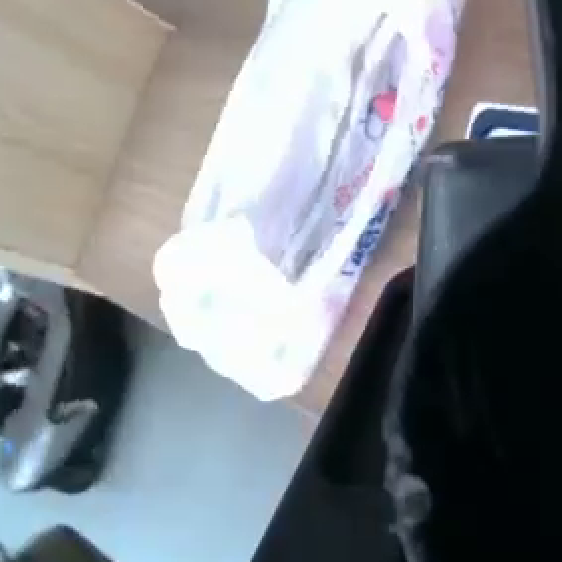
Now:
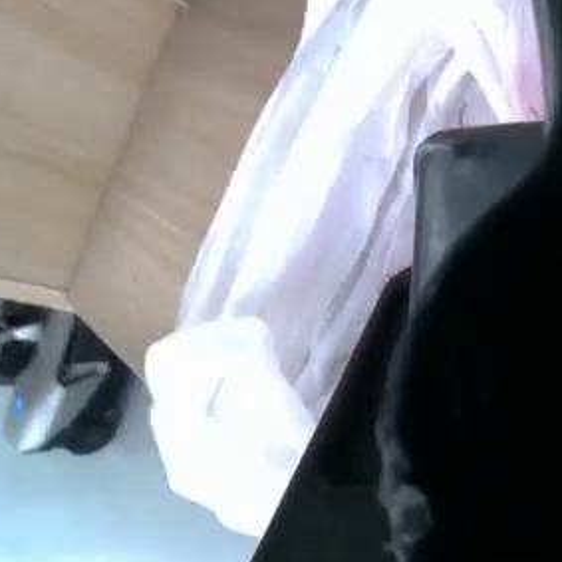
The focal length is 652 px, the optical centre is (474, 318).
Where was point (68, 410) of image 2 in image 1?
[58, 446]
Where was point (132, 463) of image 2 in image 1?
[120, 498]
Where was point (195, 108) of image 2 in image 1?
[183, 104]
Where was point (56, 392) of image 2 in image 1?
[46, 429]
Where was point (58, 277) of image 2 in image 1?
[67, 255]
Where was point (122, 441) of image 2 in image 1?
[108, 480]
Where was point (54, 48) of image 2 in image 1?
[67, 63]
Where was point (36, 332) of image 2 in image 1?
[26, 376]
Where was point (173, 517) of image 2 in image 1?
[162, 540]
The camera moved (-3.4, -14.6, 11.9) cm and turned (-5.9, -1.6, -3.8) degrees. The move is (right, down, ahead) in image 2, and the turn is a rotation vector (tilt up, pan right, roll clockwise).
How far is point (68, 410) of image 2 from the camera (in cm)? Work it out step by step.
Match in image 1: (58, 446)
Lens distortion: small
Without the rotation = (58, 446) rotated by (5.9, 1.6, 3.8) degrees = (83, 350)
Parallax in y = 350 - 410 = -60 px
Pixels from centre = 350 - 318 = 32 px
Depth = (focal length × move down - pixels from centre × move ahead) / parallax = (652 × (-14.6) - 32 × 11.9) / (-60) = (-9519.2 - 380.8) / (-60) = -9900 / (-60) = 165.0 cm
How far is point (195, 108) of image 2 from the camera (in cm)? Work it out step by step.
Match in image 1: (183, 104)
Lens distortion: small
Without the rotation = (183, 104) rotated by (5.9, 1.6, 3.8) degrees = (210, 11)
Parallax in y = 11 - 108 = -97 px
Pixels from centre = 11 - 318 = -307 px
Depth = (focal length × move down - pixels from centre × move ahead) / parallax = (652 × (-14.6) - (-307) × 11.9) / (-97) = (-9519.2 - (-3653.3)) / (-97) = -5865.9 / (-97) = 60.5 cm
